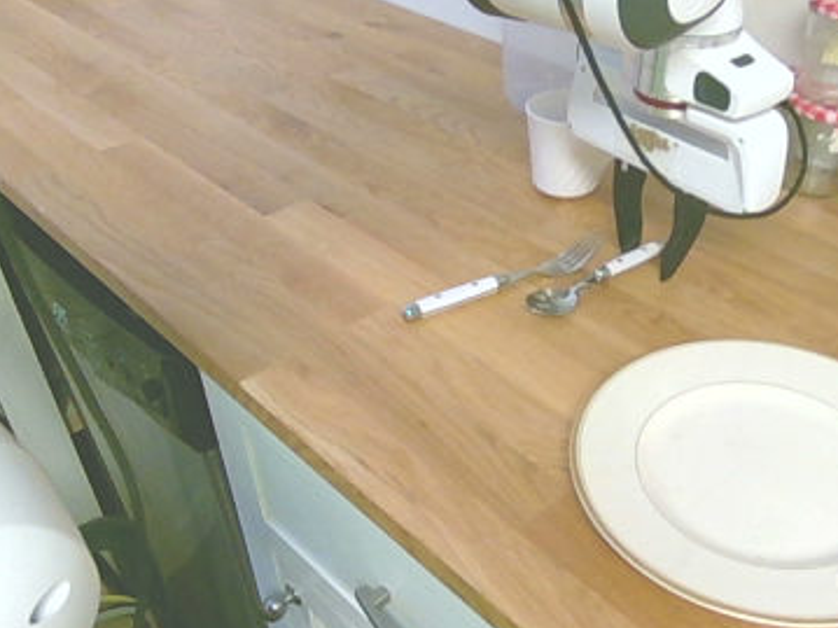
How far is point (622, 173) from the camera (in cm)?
77.2
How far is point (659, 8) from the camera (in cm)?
54.8
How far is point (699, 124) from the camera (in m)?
0.677
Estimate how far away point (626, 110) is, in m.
0.732
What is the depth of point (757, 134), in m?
0.646
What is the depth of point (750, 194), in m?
0.665
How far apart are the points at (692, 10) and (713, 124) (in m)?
0.105
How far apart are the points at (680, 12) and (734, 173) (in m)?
0.146
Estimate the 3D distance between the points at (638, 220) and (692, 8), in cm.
25.2
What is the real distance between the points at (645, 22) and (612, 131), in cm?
19.7
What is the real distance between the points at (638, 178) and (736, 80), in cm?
15.0
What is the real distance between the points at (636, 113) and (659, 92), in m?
0.061
